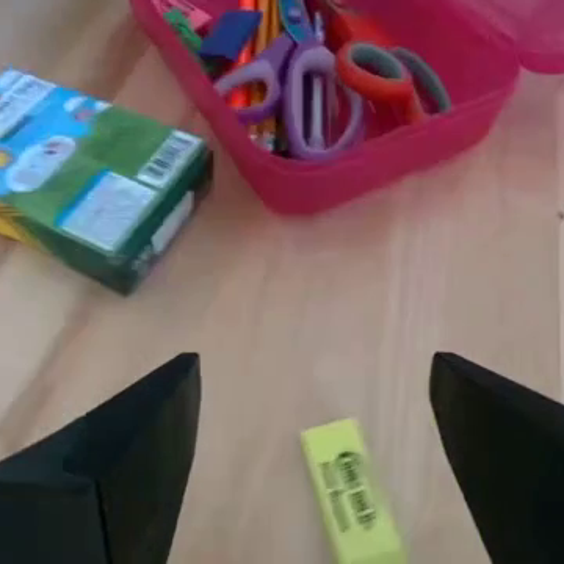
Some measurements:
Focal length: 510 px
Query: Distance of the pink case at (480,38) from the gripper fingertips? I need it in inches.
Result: 8.6in
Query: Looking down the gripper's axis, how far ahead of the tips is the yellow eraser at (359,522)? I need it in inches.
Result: 1.1in
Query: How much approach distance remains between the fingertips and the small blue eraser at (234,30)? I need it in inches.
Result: 8.5in
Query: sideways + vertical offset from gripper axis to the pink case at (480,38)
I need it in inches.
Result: 3.8in to the right, 3.2in up
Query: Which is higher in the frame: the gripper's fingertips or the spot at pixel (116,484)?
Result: The gripper's fingertips
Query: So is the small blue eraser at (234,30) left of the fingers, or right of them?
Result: Left
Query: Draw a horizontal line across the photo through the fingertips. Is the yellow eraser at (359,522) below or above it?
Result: Below
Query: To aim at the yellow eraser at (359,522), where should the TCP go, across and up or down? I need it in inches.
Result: 0.8in to the right, 2.9in down
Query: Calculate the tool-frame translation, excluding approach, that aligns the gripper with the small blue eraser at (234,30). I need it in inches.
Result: 1.1in to the left, 3.5in up
